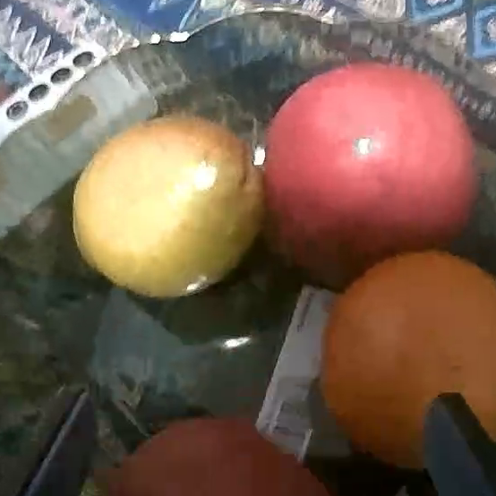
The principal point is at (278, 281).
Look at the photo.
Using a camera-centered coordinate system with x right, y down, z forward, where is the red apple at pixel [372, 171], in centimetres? [3.3, -2.5, 15.5]
